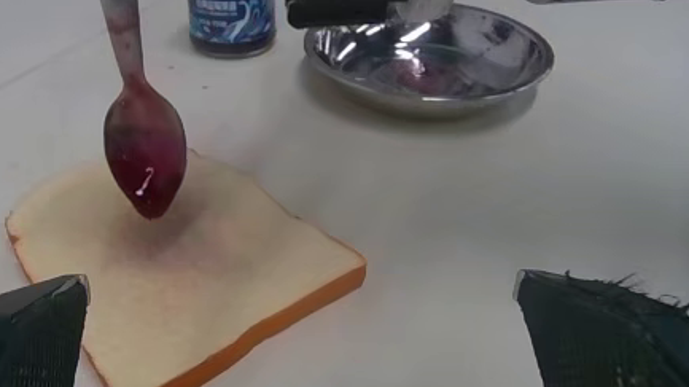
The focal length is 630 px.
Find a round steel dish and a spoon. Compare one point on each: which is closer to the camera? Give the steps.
Round steel dish: pixel (463, 64), depth ≈ 37.4 cm
Spoon: pixel (145, 132), depth ≈ 21.3 cm
Comparison: 21.3 < 37.4
Closer: spoon
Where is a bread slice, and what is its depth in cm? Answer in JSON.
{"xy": [194, 284], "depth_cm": 23.2}
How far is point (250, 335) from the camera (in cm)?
21.9
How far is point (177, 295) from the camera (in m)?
0.228
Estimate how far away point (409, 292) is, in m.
0.246
